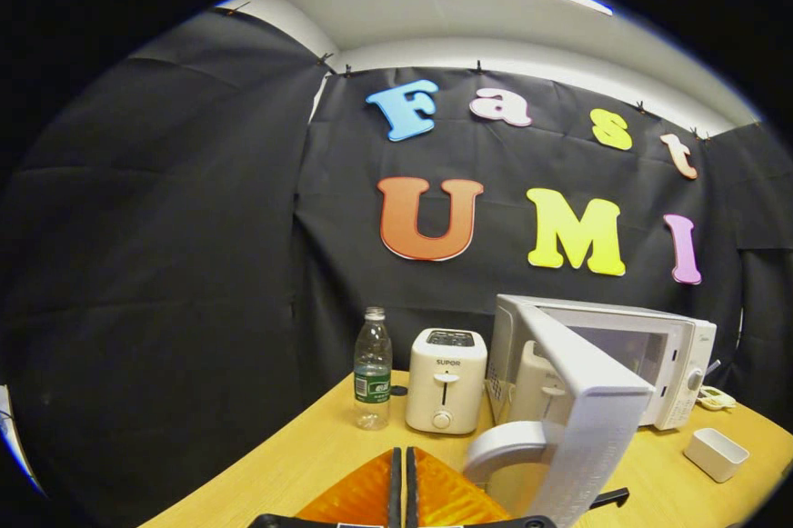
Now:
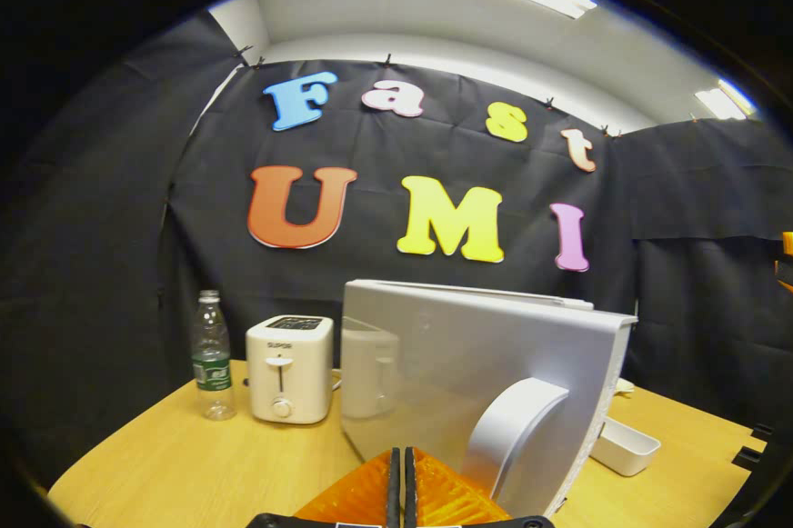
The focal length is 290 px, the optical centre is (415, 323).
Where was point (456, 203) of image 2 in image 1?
[578, 215]
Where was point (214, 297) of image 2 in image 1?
[379, 315]
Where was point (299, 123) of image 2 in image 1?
[414, 133]
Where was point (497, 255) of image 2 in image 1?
[620, 269]
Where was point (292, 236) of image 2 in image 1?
[427, 249]
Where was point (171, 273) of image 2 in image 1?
[303, 281]
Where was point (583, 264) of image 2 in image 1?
[697, 277]
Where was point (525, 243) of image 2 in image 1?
[644, 255]
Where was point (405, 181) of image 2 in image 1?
[529, 193]
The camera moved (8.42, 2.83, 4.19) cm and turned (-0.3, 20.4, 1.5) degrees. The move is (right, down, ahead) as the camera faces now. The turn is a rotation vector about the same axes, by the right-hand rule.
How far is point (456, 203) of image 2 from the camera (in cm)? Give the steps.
Same point in image 1: (578, 215)
Lens distortion: too large to triangulate
Depth by eye: about 81.1 cm
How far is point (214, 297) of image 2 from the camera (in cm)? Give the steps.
Same point in image 1: (379, 315)
Lens distortion: too large to triangulate
Depth by eye: about 34.8 cm
